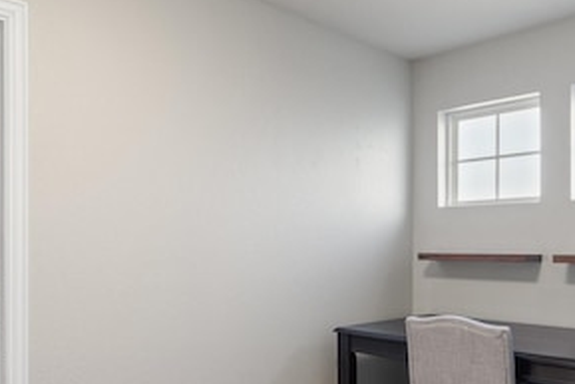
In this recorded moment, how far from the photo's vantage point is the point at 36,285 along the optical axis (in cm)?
187

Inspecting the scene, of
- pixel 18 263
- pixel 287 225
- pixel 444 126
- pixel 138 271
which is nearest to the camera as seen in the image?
pixel 18 263

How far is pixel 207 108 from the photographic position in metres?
2.44

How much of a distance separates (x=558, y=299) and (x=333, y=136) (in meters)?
1.31

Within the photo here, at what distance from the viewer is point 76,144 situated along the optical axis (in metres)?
2.01

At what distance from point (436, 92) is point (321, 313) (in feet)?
4.68

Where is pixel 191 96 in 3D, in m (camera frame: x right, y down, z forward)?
(-0.39, -0.37, 2.39)

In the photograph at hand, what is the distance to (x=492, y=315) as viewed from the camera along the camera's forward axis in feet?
10.1

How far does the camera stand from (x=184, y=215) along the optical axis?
91.5 inches

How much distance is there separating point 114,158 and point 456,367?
1469mm

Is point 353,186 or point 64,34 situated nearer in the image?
point 64,34

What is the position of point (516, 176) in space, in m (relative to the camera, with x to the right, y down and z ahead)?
(1.16, -0.07, 3.18)

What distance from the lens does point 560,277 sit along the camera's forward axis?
2876 mm

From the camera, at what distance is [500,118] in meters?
3.28

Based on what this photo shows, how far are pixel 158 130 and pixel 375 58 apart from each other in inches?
58.3

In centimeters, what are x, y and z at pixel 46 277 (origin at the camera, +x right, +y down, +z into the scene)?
(-80, 28, 190)

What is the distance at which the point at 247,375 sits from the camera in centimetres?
251

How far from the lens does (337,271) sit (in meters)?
2.97

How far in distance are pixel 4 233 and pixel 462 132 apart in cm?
251

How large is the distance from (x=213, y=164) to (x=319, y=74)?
82 cm

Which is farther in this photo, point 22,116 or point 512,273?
point 512,273

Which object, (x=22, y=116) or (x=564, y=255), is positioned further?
(x=564, y=255)

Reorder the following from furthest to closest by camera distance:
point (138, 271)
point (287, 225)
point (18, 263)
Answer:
1. point (287, 225)
2. point (138, 271)
3. point (18, 263)
